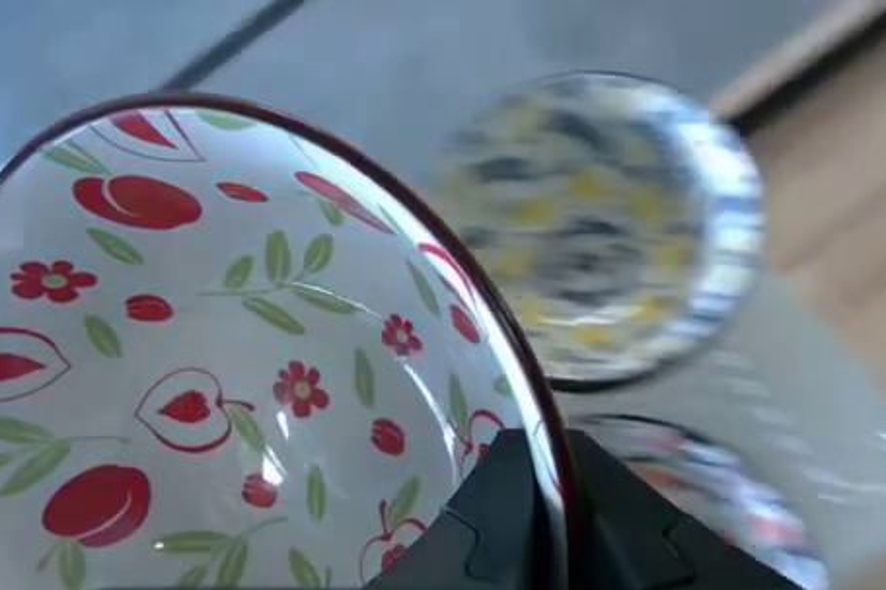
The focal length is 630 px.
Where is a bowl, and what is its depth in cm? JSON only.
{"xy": [596, 178], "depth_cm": 27.1}
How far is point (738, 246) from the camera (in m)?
0.237
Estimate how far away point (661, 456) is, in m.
0.211
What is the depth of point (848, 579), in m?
0.264
